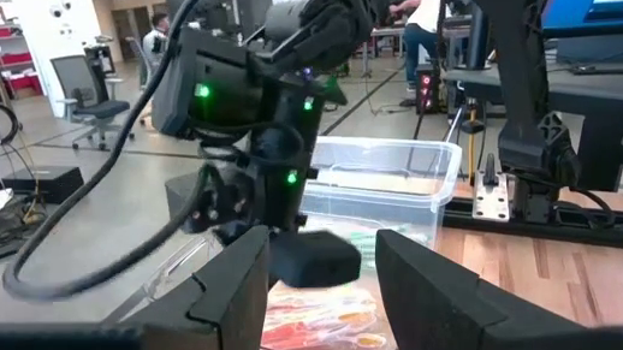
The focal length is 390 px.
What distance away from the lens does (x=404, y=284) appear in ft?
0.284

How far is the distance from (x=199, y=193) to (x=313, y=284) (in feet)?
0.321

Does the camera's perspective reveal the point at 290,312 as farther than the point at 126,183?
No

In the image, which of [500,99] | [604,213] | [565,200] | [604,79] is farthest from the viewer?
[500,99]

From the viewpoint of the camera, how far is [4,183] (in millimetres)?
2765

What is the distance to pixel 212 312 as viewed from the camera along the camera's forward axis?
0.061m

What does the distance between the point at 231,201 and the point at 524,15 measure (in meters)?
0.375

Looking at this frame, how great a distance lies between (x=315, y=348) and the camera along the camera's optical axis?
0.404 meters

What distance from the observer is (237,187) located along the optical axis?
276mm

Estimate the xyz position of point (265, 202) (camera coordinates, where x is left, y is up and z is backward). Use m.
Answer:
(0.035, -0.021, -0.290)

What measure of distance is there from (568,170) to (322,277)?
1.470 ft

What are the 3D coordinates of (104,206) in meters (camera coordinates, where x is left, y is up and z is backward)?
(1.514, -0.228, -2.736)

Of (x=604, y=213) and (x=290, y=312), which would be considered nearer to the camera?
(x=290, y=312)

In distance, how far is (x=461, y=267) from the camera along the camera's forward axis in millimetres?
82

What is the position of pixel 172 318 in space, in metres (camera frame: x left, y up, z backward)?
(0.022, -0.022, -0.059)

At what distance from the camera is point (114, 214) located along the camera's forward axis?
2589 millimetres

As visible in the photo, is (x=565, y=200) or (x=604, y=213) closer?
(x=604, y=213)

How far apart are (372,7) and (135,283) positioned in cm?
197.1

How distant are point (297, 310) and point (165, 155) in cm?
347.9

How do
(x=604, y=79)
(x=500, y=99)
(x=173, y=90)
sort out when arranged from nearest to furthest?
(x=173, y=90) < (x=604, y=79) < (x=500, y=99)

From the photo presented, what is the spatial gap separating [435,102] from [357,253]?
396.4cm

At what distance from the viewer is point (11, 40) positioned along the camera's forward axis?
15.551ft

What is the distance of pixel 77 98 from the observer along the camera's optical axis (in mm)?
3905
